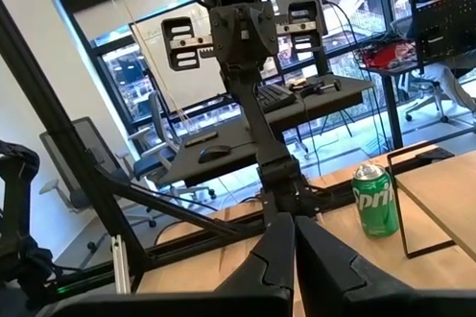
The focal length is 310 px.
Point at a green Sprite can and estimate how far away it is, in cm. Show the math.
Location: (372, 188)
Edge pixels: (366, 164), (383, 236)
Size in the image = sqrt((383 - 366)**2 + (236 - 164)**2) = 74 px
Real size ~ 13.0 cm
Depth = focal length * real size / size in the image = 310 * 13.0 / 74 = 54.5 cm
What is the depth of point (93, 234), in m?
3.168
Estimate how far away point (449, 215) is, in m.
0.330
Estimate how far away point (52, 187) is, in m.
2.622
